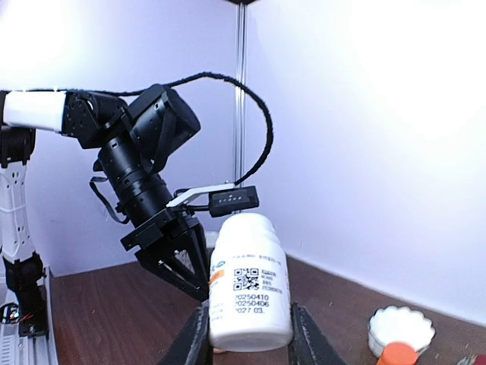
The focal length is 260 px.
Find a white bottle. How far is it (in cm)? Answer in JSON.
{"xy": [250, 321], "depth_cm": 7.5}
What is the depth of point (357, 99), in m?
0.63
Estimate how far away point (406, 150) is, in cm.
54.2
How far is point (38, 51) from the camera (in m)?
0.48
